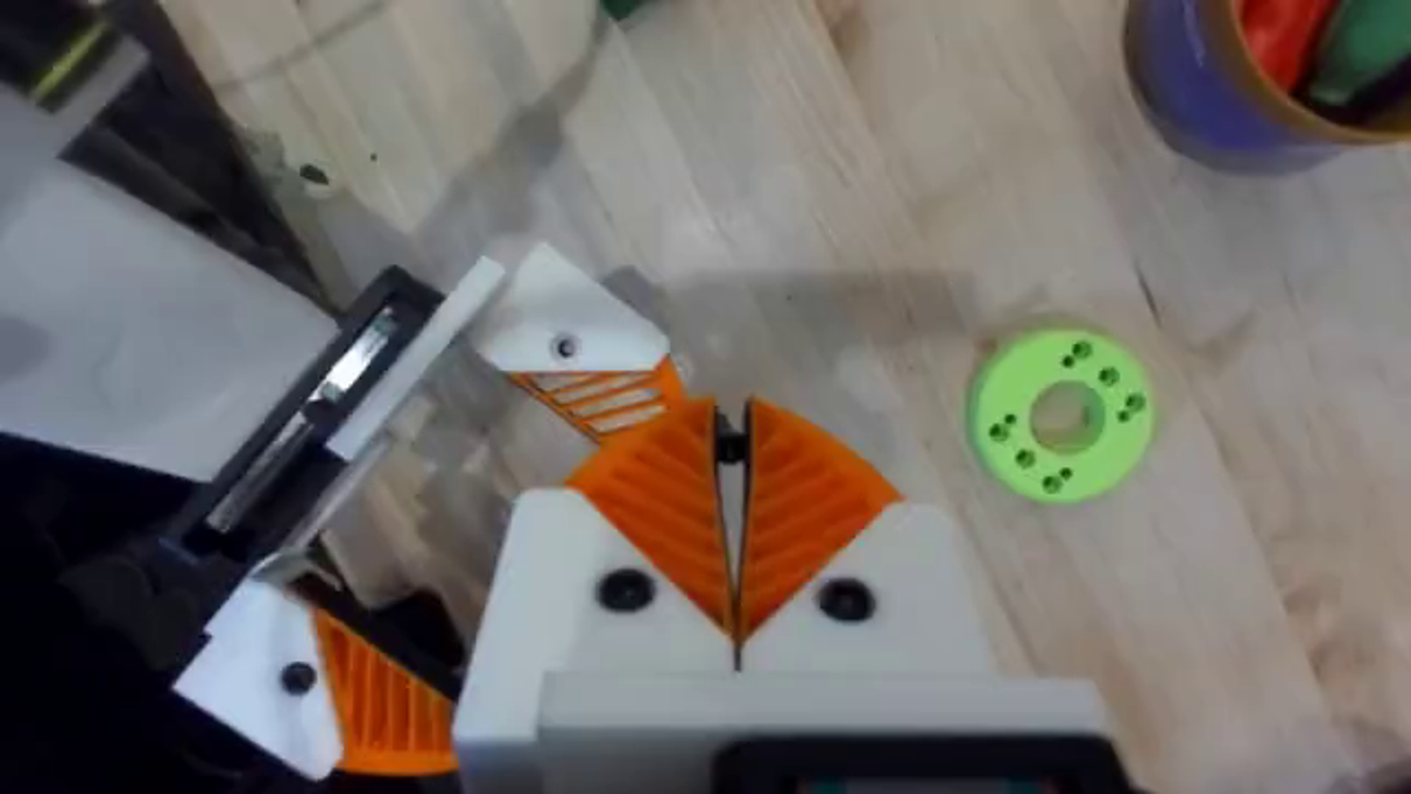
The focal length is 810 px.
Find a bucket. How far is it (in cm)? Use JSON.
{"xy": [1222, 111], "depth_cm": 34.3}
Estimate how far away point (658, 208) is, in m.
0.410
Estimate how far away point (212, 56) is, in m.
0.401
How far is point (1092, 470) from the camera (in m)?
0.406
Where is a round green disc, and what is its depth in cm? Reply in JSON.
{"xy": [1061, 373], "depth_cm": 40.0}
